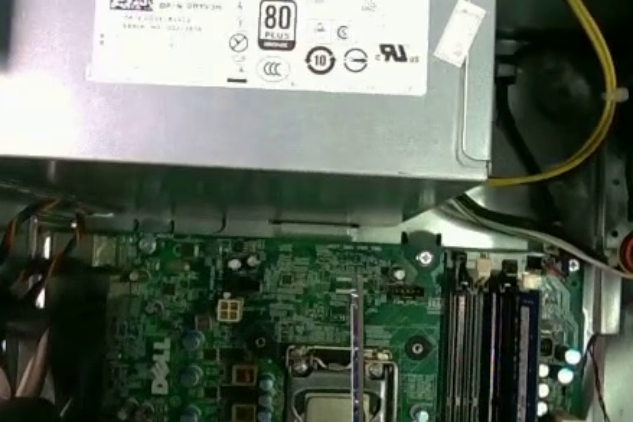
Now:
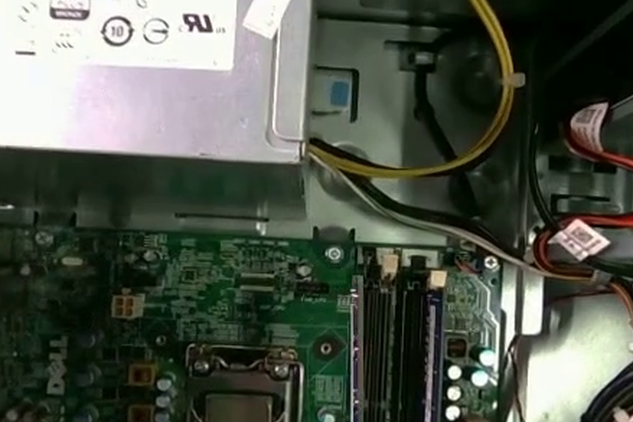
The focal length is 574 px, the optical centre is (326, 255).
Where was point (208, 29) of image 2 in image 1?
[403, 58]
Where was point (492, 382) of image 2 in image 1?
[576, 379]
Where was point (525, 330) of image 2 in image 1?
[603, 330]
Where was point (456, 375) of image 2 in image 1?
[544, 373]
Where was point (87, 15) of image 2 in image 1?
[292, 45]
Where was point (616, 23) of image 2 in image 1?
out of view
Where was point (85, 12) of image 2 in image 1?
[291, 43]
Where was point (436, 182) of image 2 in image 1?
[517, 188]
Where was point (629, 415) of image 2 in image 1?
out of view
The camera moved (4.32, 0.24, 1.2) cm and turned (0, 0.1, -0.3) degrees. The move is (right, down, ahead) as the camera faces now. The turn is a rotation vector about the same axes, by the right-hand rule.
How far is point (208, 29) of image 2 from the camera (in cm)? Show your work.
Same point in image 1: (403, 58)
Lens distortion: small
Without the rotation = (403, 58) rotated by (0, -0.1, 0.3) degrees = (403, 58)
Parallax in x = 403 - 208 = 195 px
Pixels from centre = 403 - 326 = 77 px
Depth = (focal length * move right - pixels from centre * move ahead) / parallax = (574 * 4.32 - 77 * 1.2) / 195 = (2479.68 - 92.4) / 195 = 2387.28 / 195 = 12.2 cm
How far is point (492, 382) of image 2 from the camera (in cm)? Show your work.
Same point in image 1: (576, 379)
Lens distortion: small
Without the rotation = (576, 379) rotated by (0, -0.1, 0.3) degrees = (574, 380)
Parallax in x = 574 - 492 = 82 px
Pixels from centre = 574 - 326 = 248 px
Depth = (focal length * move right - pixels from centre * move ahead) / parallax = (574 * 4.32 - 248 * 1.2) / 82 = (2479.68 - 297.6) / 82 = 2182.08 / 82 = 26.6 cm
